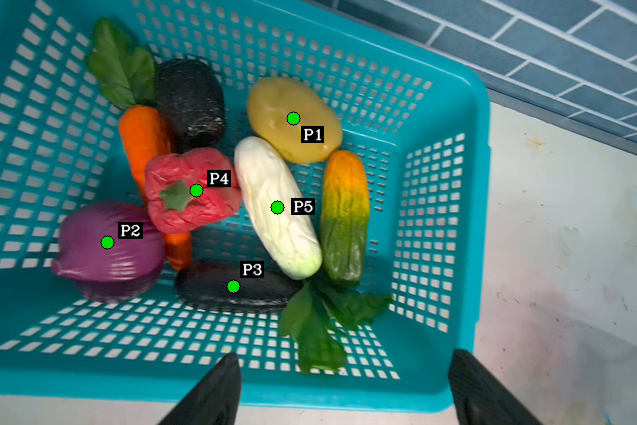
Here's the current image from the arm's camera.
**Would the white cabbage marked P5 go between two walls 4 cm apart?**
no

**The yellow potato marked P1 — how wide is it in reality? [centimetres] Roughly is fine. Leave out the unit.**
6

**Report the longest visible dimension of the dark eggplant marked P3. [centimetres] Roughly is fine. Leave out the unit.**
10

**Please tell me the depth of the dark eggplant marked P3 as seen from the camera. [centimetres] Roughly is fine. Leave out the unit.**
23

